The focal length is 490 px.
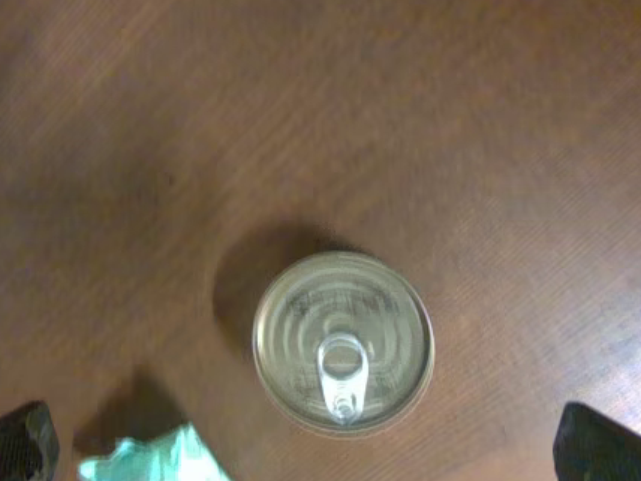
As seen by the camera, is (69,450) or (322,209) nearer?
(322,209)

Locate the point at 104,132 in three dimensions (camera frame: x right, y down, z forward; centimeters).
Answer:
(-11.2, -5.6, 24.8)

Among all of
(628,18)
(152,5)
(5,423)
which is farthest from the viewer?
(152,5)

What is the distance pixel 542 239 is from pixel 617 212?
0.112ft

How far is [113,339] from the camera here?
251mm

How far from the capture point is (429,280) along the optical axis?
23.1 cm

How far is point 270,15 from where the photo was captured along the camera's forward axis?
0.236 meters

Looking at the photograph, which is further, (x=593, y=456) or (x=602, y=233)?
(x=602, y=233)

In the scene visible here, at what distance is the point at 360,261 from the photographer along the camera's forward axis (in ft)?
0.668

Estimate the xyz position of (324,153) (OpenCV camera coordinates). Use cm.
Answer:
(0.2, -4.2, 23.5)

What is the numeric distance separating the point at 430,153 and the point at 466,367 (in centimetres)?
10.2

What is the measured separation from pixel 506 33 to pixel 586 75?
40mm

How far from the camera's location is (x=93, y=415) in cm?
25.4

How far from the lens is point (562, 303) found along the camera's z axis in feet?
0.735

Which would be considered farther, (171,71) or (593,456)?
(171,71)

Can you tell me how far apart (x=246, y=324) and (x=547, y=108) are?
17.4 cm

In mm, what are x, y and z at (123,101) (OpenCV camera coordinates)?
(-101, -71, 246)

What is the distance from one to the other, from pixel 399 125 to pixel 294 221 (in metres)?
0.067

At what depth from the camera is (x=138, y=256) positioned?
0.248 metres

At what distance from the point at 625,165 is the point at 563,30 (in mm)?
66

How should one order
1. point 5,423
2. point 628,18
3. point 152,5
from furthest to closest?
1. point 152,5
2. point 628,18
3. point 5,423

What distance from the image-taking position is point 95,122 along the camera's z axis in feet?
0.816

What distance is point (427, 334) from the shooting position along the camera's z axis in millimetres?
202
